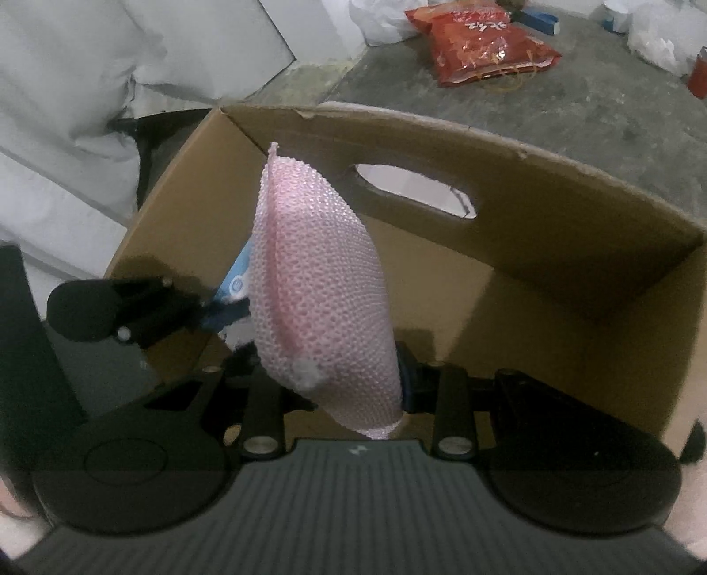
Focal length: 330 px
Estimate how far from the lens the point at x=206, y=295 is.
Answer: about 287 mm
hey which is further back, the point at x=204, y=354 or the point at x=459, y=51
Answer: the point at x=459, y=51
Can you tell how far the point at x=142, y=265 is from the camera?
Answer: about 229 mm
